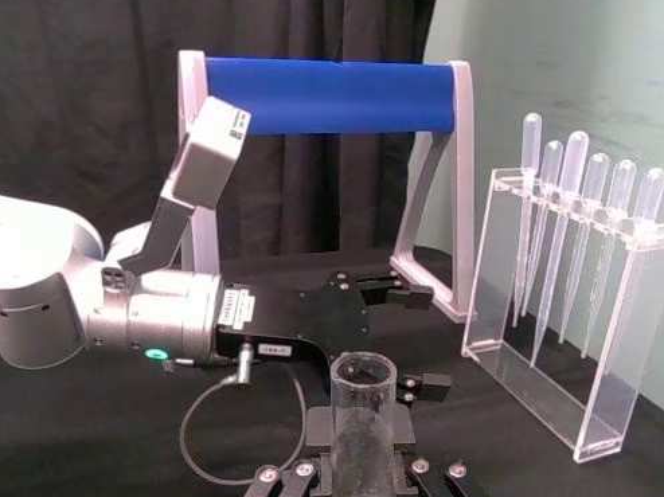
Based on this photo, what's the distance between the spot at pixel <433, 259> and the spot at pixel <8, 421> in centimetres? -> about 55.0 cm
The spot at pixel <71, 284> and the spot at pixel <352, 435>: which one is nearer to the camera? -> the spot at pixel <352, 435>
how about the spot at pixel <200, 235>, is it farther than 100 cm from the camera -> nope
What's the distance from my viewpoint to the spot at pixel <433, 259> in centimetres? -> about 77.2 cm
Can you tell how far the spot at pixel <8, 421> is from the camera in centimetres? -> about 42.8 cm
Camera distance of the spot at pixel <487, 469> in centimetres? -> about 40.2 cm
